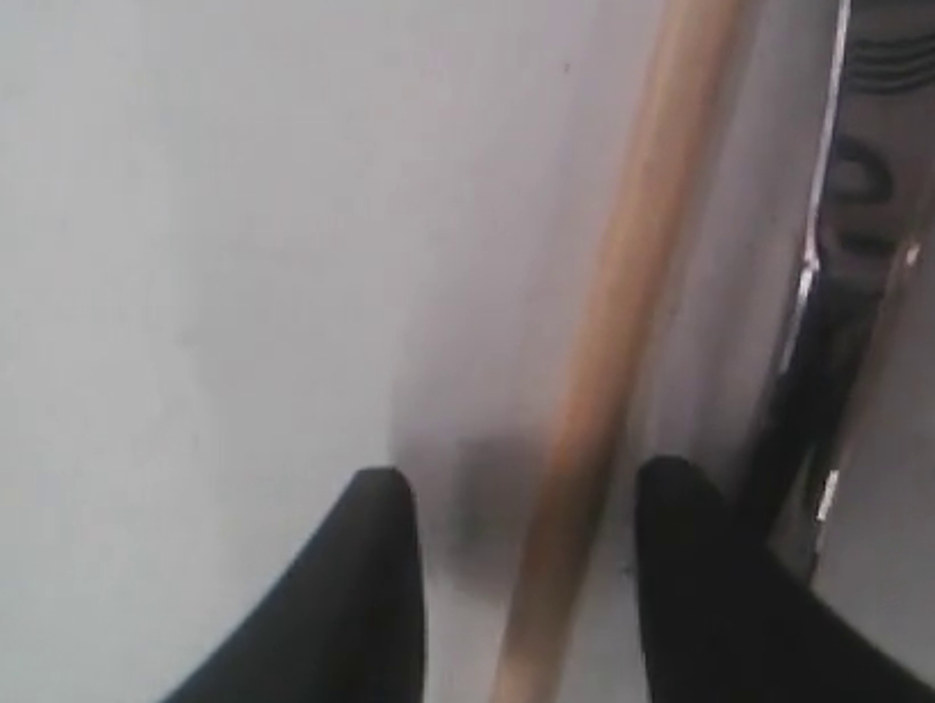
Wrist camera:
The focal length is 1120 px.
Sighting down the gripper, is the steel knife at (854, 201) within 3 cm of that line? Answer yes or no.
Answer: No
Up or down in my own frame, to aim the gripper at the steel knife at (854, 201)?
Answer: Up
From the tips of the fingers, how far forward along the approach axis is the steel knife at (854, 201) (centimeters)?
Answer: 1 cm
